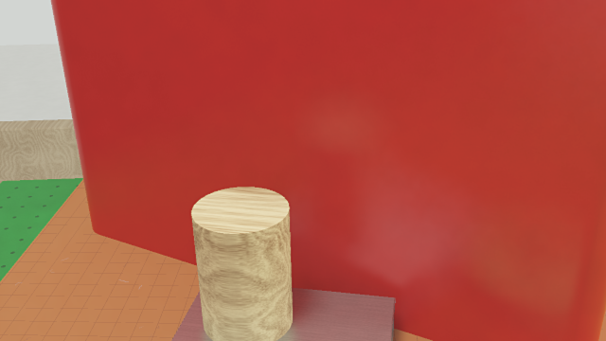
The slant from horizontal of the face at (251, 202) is 0 degrees.
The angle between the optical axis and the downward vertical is 65 degrees.
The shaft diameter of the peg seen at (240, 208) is 1.6 inches.
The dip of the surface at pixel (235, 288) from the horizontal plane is 90 degrees.
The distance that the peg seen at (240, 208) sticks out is 2.3 inches.
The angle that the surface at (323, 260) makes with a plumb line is 0 degrees.
